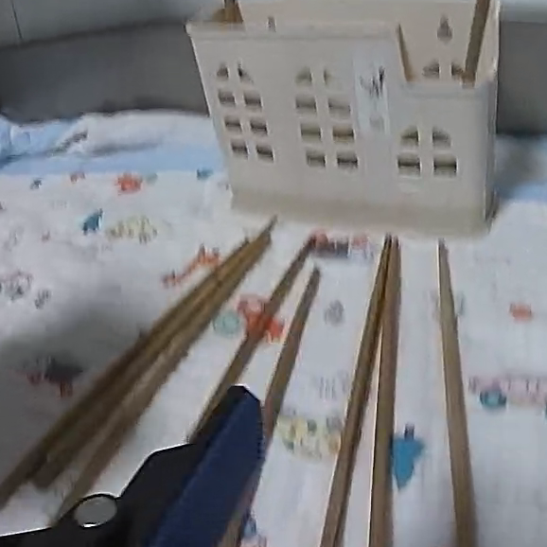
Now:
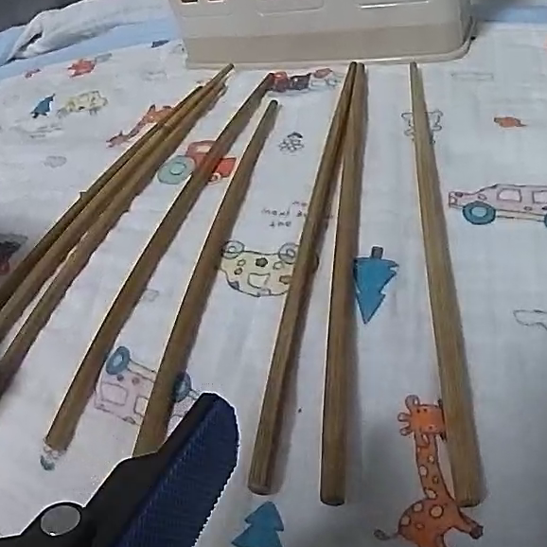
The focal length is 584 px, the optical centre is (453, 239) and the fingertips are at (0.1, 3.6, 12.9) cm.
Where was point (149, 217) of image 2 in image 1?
[206, 367]
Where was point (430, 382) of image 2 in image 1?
[449, 541]
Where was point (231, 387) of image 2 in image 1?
[290, 530]
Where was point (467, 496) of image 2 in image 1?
out of view
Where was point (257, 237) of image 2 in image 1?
[307, 403]
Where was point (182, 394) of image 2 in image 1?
[248, 533]
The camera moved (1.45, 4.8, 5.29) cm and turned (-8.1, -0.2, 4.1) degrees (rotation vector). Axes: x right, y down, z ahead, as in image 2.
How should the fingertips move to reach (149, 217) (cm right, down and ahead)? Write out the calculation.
In image 1: (206, 367)
Lens distortion: too large to triangulate
Estimated depth ≈ 25.1 cm
Right of the camera ≈ -14.4 cm
Down from the camera ≈ -1.1 cm
From the fingertips = (right, down, depth) - fingertips = (-14.4, -1.1, 25.1) - (0.1, 3.6, 12.9) = (-14.5, -4.7, 12.2) cm
Between the fingers? no
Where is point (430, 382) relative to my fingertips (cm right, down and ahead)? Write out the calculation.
In image 1: (449, 541)
Lens distortion: too large to triangulate
Estimated depth ≈ 18.3 cm
Right of the camera = (x - centre x) * depth / focal length = (430 - 453) * 18.3 / 584 = -0.7 cm
Down from the camera = (y - centre y) * depth / focal length = (382 - 239) * 18.3 / 584 = 4.5 cm
From the fingertips = (right, down, depth) - fingertips = (-0.7, 4.5, 18.3) - (0.1, 3.6, 12.9) = (-0.8, 0.9, 5.4) cm
Between the fingers? no
